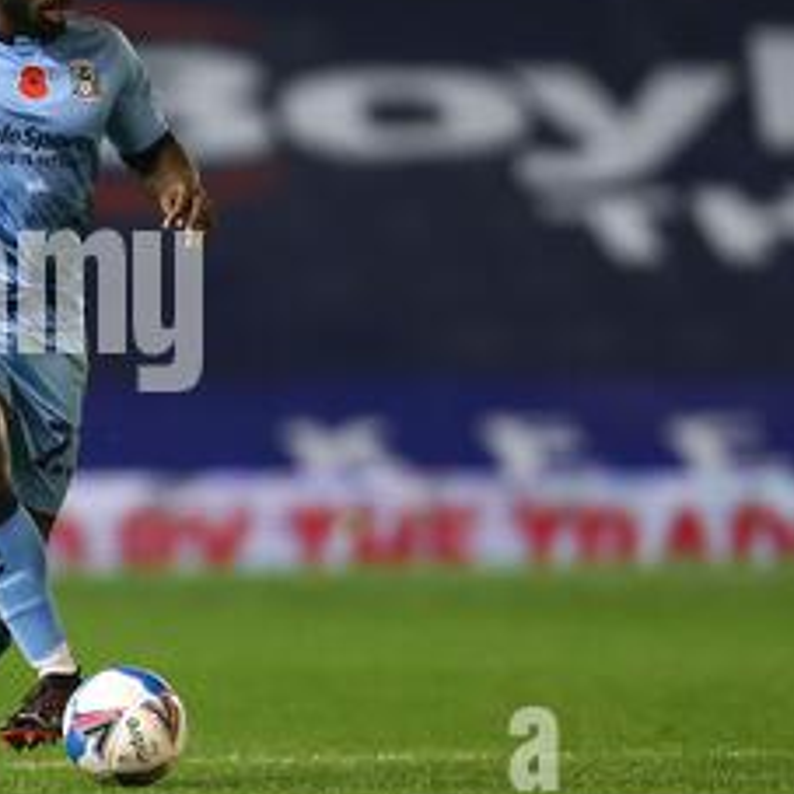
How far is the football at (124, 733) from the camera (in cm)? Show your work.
Edge pixels: (61, 726), (187, 725)
True span: about 29.7 cm
Span in pixels = sqrt((187 - 61)^2 + (726 - 725)^2) = 126 px
Focal length: about 3980 px
Depth = focal length * true span / span in pixels = 3980 * 29.7 / 126 = 938.1 cm
